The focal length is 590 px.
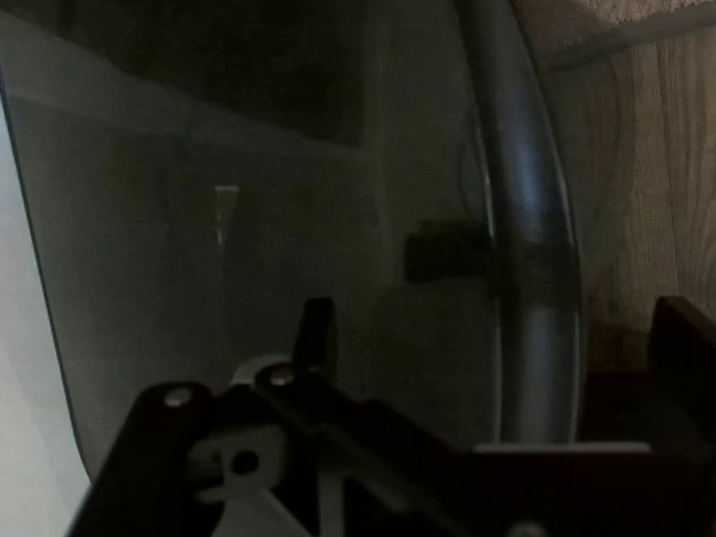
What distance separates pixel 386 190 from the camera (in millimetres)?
183

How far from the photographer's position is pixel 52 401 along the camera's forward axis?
17.06 inches

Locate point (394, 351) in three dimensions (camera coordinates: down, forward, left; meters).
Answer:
(0.028, 0.197, -0.012)

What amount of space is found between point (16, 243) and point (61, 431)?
0.139 meters

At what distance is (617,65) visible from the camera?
604mm

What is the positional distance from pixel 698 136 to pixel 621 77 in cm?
10.0

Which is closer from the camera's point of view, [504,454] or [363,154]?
[504,454]

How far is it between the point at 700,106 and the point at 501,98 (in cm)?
53.4

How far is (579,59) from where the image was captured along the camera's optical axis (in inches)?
23.41

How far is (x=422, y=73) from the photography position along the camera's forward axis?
0.170 m

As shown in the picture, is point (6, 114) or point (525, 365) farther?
point (6, 114)

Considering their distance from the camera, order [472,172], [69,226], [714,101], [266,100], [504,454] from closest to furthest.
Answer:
[504,454] < [472,172] < [266,100] < [69,226] < [714,101]

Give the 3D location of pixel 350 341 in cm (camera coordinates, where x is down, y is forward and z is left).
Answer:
(2.5, 20.3, 0.3)

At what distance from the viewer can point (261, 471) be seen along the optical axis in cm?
11.6

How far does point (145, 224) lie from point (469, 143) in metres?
0.147

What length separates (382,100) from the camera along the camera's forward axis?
0.176 m

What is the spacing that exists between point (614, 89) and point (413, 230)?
528mm

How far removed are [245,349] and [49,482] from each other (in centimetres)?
29.9

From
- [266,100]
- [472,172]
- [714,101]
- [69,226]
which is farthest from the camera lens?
[714,101]

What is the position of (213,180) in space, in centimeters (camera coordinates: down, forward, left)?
(-3.2, 21.8, 5.3)

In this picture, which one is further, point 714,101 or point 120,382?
point 714,101

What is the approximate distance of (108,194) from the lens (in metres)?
0.266

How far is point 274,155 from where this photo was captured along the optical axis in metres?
0.200
